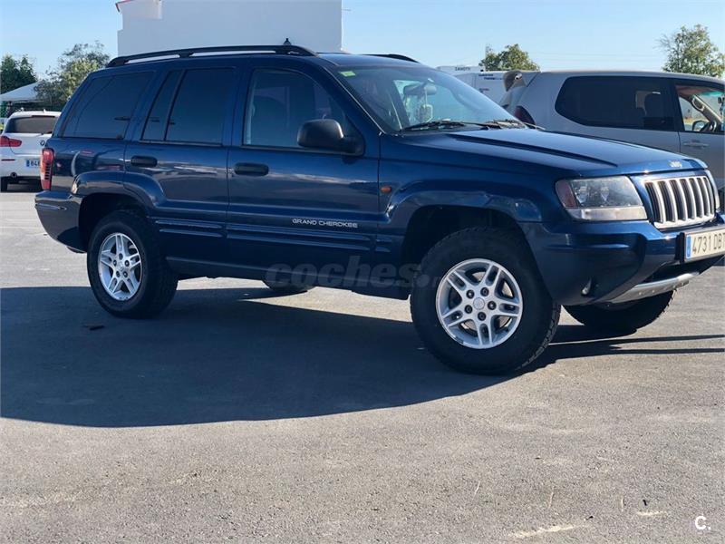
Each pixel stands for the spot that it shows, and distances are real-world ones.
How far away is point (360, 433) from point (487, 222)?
185 cm

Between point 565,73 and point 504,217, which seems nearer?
point 504,217

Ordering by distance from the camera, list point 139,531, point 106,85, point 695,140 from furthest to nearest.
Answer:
point 695,140 → point 106,85 → point 139,531

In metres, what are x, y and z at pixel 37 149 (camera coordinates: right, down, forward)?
(-6.85, -2.59, 21.30)

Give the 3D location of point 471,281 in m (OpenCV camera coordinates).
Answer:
(0.64, 0.06, 5.95)

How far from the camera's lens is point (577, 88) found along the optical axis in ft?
36.9

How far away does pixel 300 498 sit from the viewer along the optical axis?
3.99 meters

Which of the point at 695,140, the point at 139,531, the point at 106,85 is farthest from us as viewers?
the point at 695,140

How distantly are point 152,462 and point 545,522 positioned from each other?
1756mm

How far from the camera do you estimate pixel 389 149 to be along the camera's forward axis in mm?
6137

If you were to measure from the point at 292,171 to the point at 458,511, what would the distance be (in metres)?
3.22

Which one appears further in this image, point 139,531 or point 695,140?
point 695,140

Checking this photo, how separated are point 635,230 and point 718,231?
0.91 m

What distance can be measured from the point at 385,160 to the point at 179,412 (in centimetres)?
199

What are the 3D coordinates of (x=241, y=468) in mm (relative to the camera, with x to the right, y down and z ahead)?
(-522, 846, 4355)

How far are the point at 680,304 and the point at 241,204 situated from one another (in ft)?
12.4

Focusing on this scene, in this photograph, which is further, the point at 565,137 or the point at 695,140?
the point at 695,140

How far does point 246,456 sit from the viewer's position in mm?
4508

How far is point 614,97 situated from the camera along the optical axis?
36.4 ft

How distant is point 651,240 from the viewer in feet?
18.3

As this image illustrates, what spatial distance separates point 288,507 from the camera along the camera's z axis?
12.8 feet

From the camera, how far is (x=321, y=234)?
643 centimetres

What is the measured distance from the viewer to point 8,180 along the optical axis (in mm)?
21656
